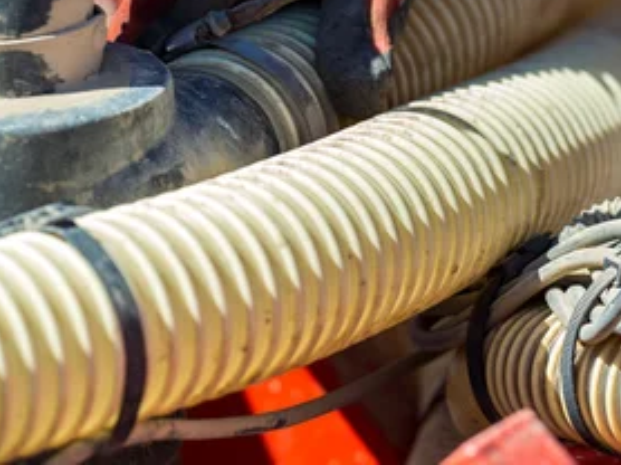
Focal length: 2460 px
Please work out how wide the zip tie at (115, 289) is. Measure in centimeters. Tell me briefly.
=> About 0.6 cm, judging by the image.
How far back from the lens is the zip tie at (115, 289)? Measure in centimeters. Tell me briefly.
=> Approximately 61.0 cm.
